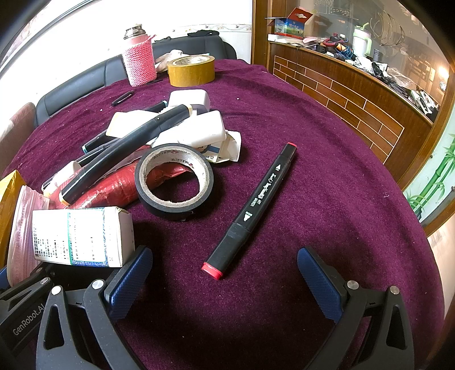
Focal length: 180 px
The black pen at x=241, y=229 and the tape roll at x=179, y=153 are 75 millimetres apart.
The real-world width of the black pen at x=241, y=229 is close to 14 millimetres.
Of the black pen at x=241, y=229 and the tape roll at x=179, y=153, the camera is farther from the tape roll.
From the lens, the maroon cloth at x=338, y=202 is about 136 millimetres away.
